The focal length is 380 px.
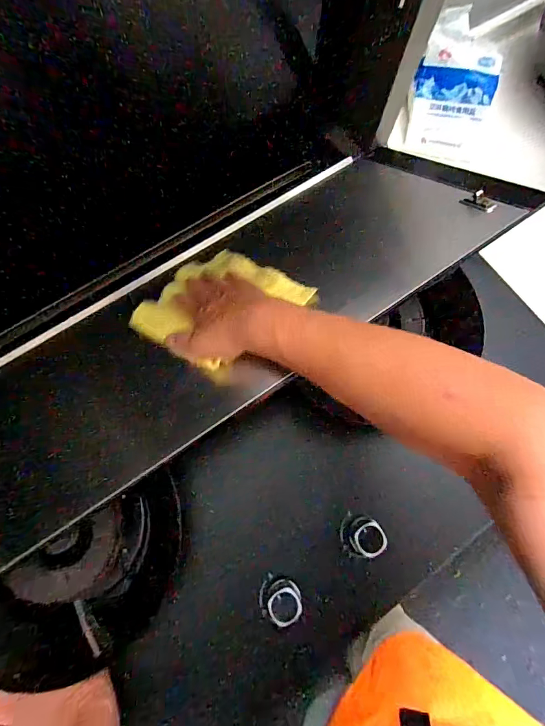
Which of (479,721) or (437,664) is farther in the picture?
(437,664)

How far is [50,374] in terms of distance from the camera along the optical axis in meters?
0.510

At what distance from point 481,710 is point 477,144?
0.804 meters

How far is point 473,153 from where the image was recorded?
0.620m

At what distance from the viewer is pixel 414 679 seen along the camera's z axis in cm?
56.8

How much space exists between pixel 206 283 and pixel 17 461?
331 mm

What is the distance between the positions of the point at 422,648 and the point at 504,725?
12.8 cm

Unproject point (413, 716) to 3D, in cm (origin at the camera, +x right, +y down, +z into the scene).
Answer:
(15.8, 39.5, 45.8)

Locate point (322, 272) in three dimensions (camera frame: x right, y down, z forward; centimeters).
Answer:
(7.3, -13.7, 55.9)

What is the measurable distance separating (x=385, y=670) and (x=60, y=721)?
44.0 centimetres

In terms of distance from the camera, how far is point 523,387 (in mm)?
249

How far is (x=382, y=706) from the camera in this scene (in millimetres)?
565

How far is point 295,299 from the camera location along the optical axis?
0.411 meters

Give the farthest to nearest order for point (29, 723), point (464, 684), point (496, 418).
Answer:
point (464, 684)
point (29, 723)
point (496, 418)

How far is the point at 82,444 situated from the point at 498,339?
2.076 feet

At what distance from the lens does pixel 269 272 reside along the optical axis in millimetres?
451

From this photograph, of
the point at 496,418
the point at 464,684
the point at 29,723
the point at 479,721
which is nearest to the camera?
the point at 496,418

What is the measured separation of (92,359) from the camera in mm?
532

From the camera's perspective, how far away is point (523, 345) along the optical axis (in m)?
0.580

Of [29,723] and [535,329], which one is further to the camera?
[535,329]

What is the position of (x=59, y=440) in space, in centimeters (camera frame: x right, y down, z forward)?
(-28.5, 10.0, 51.7)

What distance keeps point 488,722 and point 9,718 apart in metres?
0.530
